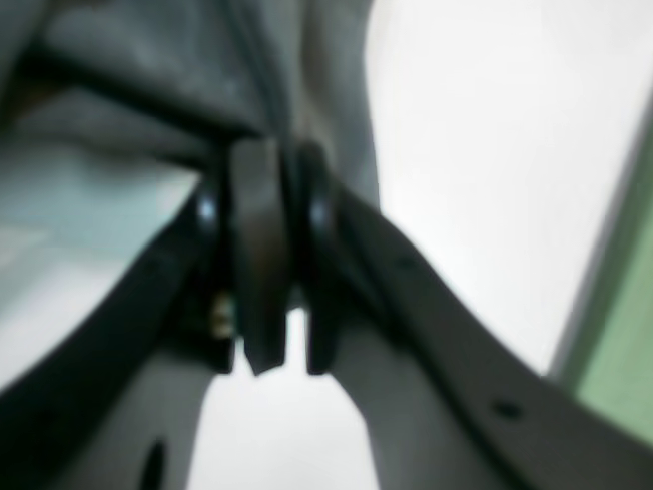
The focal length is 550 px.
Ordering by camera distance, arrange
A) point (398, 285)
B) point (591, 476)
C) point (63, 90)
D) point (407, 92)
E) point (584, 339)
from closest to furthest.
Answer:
1. point (591, 476)
2. point (398, 285)
3. point (63, 90)
4. point (407, 92)
5. point (584, 339)

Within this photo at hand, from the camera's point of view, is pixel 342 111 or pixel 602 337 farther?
pixel 602 337

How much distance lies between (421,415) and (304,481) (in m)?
0.143

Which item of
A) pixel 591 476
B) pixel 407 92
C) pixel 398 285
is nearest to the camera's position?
pixel 591 476

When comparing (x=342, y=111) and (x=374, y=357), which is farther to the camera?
(x=342, y=111)

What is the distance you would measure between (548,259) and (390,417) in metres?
0.169

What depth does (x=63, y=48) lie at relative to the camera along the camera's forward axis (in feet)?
0.377

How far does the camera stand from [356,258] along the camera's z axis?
8.7 centimetres

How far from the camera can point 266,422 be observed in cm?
18.4

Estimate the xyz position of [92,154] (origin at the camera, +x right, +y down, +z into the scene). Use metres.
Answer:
(-0.062, -0.024, 0.141)

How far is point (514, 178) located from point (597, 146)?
4.3cm

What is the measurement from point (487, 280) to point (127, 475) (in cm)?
17.4

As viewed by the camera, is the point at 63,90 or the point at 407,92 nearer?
the point at 63,90

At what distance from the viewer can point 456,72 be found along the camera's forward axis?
18.7 centimetres

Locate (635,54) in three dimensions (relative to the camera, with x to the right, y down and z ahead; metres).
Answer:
(0.122, -0.076, 0.223)

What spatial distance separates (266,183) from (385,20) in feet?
0.329

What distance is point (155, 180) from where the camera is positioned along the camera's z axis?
15.0 centimetres

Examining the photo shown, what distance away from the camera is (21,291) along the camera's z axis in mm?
141

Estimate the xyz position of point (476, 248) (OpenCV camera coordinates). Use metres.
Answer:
(0.055, 0.001, 0.209)

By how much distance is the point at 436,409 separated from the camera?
0.063 m

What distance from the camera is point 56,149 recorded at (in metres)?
0.135

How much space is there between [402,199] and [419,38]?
0.173ft

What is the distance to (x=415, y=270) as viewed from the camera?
0.083 m
